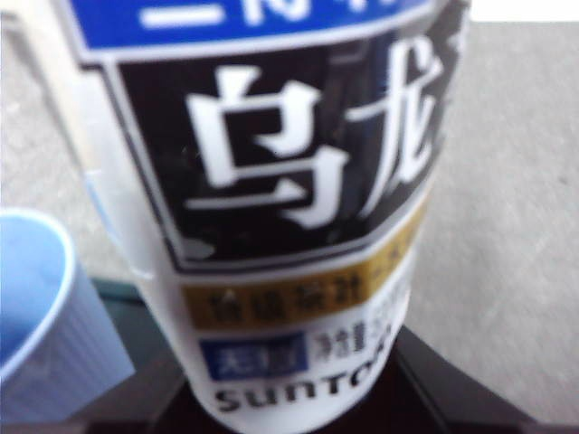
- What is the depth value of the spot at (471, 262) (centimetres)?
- 26.3 centimetres.
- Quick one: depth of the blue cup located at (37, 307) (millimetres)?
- 183 millimetres.
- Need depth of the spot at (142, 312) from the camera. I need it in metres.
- 0.252 metres.
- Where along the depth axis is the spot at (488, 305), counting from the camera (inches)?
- 9.5 inches.
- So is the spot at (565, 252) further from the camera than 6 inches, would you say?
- Yes.
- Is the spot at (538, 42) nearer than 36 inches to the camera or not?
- Yes.
